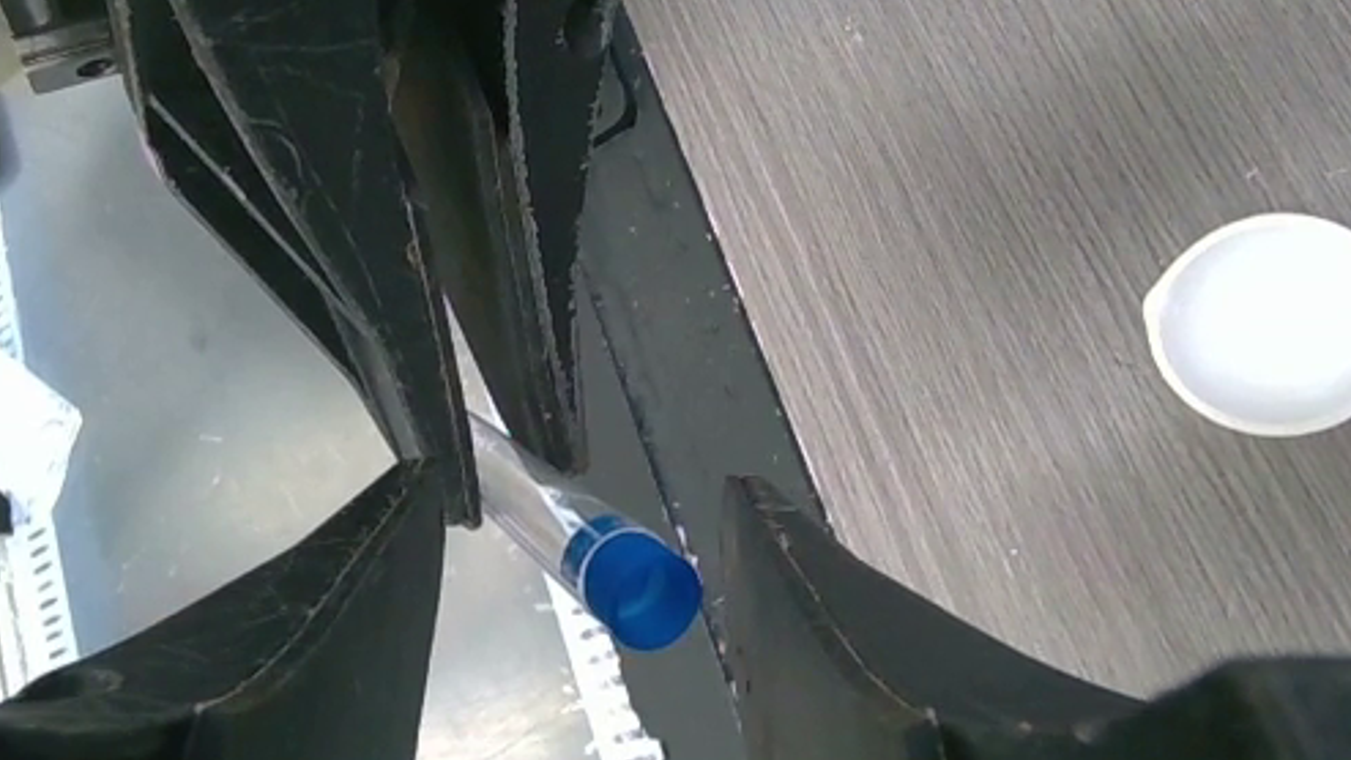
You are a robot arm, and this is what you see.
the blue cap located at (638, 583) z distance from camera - 13.0 cm
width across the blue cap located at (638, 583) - 1.5 cm
